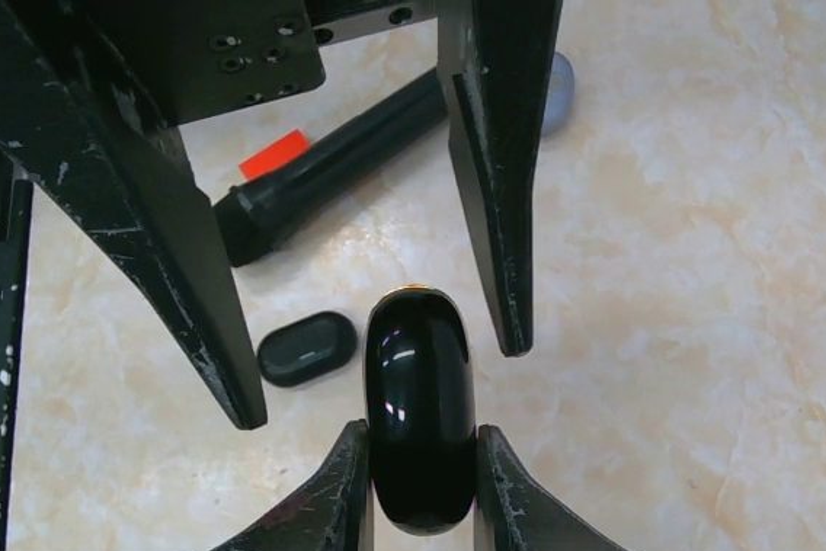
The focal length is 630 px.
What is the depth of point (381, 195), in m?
0.446
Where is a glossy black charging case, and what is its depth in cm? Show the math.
Location: (420, 394)
Endpoints: (413, 285), (428, 535)
Size in the image = sqrt((428 - 413)^2 + (535 - 285)^2) = 250 px
Real size ≈ 5.2 cm
Depth = focal length * real size / size in the image = 630 * 5.2 / 250 = 13.1 cm
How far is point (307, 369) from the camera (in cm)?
39.8
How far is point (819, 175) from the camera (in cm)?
45.0
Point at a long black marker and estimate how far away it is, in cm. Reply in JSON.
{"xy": [332, 166], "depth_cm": 41.4}
